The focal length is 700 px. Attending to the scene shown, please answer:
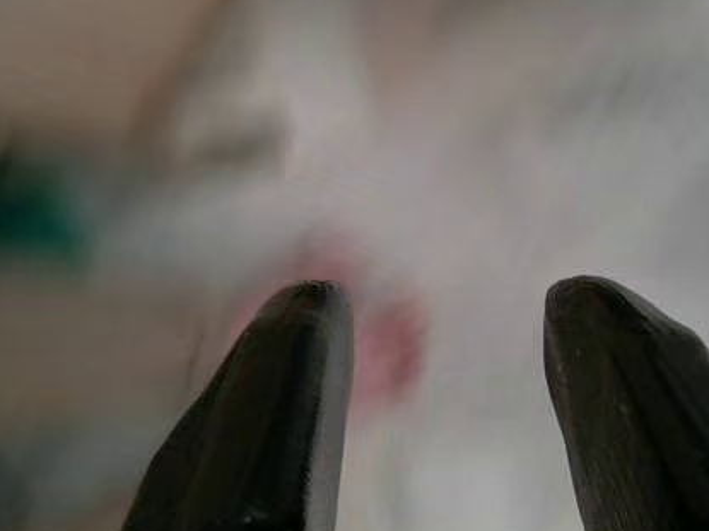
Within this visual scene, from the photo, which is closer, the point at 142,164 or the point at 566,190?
the point at 566,190

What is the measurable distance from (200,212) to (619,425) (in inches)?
31.16

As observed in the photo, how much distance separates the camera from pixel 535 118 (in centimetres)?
68.1

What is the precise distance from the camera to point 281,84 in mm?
794

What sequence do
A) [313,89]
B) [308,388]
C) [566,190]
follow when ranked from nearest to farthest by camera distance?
[308,388] → [566,190] → [313,89]

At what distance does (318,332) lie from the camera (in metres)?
0.078

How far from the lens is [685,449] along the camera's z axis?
0.201 feet

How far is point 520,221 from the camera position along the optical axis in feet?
2.155

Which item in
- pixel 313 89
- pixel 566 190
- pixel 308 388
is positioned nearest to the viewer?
pixel 308 388

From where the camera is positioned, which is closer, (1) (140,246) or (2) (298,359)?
(2) (298,359)

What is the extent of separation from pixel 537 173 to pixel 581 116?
6.7 centimetres

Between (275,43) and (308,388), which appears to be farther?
(275,43)

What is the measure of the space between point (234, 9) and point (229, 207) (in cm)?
23.1

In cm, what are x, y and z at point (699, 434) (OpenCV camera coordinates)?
(3.1, 1.5, 6.2)

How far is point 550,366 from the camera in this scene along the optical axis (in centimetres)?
10.0

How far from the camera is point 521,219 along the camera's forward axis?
656mm

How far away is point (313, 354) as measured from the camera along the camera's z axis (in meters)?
0.074

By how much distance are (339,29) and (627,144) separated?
0.350 m

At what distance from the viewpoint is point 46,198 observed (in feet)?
2.913

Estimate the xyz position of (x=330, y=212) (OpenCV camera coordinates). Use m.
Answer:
(-0.025, -0.057, 0.764)

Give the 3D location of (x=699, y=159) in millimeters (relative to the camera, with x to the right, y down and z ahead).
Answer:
(290, -89, 567)

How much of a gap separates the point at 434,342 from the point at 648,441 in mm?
630
